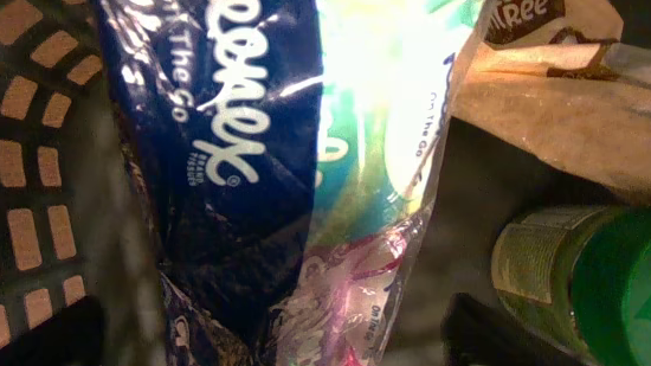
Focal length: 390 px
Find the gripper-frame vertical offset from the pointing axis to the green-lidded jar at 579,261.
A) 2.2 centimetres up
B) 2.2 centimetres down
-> B
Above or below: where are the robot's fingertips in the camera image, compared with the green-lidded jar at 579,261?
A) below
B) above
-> A
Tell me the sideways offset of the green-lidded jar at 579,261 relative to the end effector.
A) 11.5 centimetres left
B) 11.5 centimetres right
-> B
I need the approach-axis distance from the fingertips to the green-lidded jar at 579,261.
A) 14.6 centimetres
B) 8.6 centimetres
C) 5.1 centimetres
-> C
